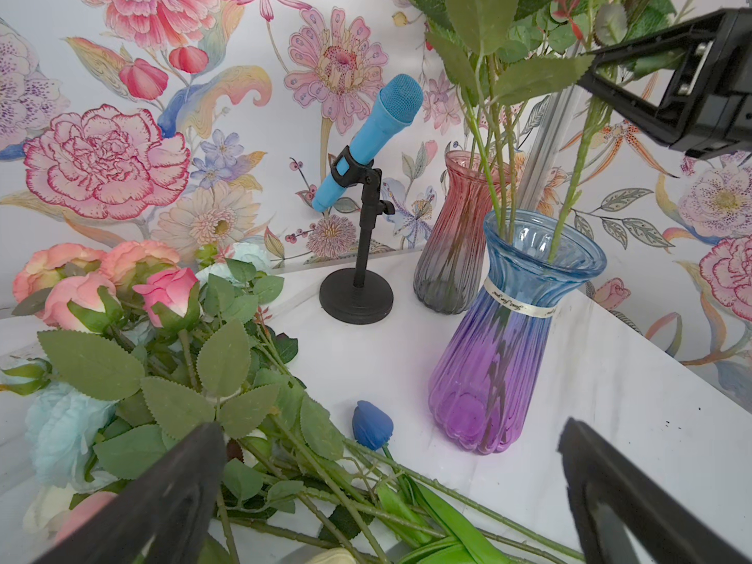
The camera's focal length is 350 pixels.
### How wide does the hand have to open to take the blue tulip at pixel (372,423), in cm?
3.9 centimetres

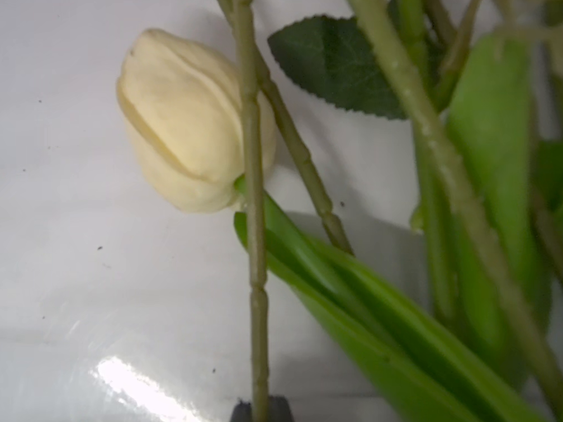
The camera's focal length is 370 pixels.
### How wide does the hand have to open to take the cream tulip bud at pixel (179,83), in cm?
2.6 centimetres

